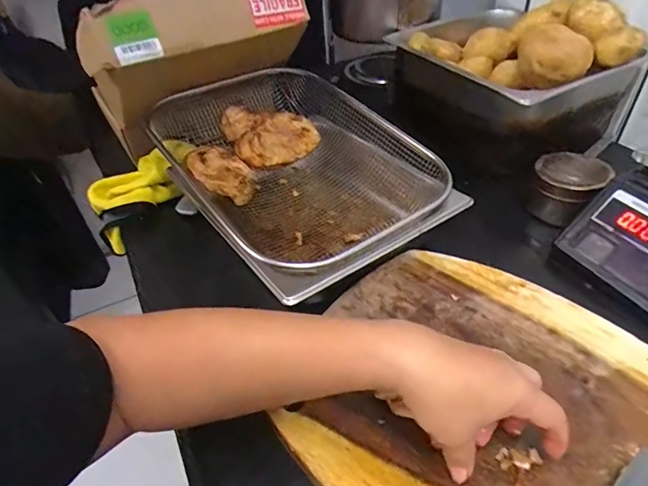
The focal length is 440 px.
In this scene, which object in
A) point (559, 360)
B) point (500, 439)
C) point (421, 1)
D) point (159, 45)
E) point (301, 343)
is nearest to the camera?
point (301, 343)

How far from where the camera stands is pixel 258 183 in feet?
1.973

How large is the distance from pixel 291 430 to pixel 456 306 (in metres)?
0.204

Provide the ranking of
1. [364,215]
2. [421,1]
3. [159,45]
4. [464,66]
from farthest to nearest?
[421,1], [464,66], [364,215], [159,45]

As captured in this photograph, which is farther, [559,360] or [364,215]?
[364,215]

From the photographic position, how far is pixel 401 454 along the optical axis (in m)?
0.333

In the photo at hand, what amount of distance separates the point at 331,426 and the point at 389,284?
6.75 inches

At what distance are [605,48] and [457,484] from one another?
0.557m

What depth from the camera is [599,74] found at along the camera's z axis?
557 millimetres

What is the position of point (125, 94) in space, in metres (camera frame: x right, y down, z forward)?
(-0.260, -0.195, 0.572)

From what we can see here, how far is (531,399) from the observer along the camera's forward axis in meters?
0.285

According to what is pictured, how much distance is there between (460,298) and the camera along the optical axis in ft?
1.466

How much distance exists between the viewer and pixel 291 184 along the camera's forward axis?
0.616 metres

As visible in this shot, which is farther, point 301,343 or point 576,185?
point 576,185

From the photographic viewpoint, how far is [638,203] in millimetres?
455

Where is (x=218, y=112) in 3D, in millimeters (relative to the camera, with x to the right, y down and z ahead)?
(-157, -194, 648)

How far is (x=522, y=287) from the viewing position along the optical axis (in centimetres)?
45.1

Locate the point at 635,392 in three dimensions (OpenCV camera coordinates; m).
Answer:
(0.257, 0.123, 0.360)

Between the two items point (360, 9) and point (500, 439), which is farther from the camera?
point (360, 9)

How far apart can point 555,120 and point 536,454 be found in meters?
0.439

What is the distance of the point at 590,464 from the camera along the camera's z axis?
0.321 metres

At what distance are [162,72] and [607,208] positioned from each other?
21.70 inches

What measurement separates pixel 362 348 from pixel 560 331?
0.762 feet
